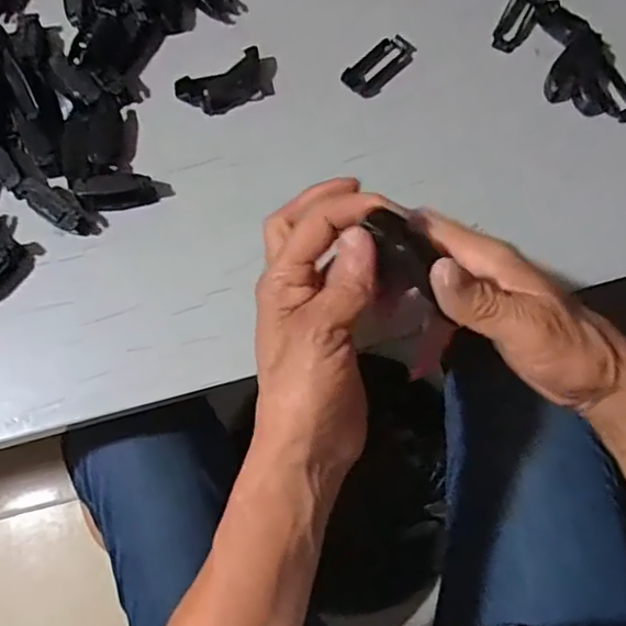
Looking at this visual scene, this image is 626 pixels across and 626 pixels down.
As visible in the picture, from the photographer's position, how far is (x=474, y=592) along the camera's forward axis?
45.8 centimetres

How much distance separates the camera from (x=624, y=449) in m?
0.312

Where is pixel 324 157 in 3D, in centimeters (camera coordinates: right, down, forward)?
(0.8, -10.2, 41.8)

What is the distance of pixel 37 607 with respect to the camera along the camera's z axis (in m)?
0.853

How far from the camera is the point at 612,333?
28.4 centimetres

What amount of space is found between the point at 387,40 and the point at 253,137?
11.7 centimetres

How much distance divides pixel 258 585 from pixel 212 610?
0.077 ft

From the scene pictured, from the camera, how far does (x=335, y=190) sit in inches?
13.09

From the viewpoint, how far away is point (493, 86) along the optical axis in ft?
1.442

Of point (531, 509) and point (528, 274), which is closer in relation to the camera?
point (528, 274)

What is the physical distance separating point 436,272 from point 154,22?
1.014ft

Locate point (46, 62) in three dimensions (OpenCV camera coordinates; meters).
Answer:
(-0.182, -0.171, 0.433)

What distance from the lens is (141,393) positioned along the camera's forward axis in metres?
0.381

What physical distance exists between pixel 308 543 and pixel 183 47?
0.343m

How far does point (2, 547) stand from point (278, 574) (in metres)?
0.733

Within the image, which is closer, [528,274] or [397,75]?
[528,274]

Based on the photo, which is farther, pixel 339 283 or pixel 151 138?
pixel 151 138

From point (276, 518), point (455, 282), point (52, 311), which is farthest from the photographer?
point (52, 311)

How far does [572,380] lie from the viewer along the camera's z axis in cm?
27.8

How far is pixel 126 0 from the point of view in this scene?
0.432 meters

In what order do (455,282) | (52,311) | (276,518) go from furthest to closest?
(52,311)
(276,518)
(455,282)

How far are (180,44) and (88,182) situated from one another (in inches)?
4.95

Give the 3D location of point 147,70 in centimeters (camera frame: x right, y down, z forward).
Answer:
(-11.6, -17.0, 44.7)
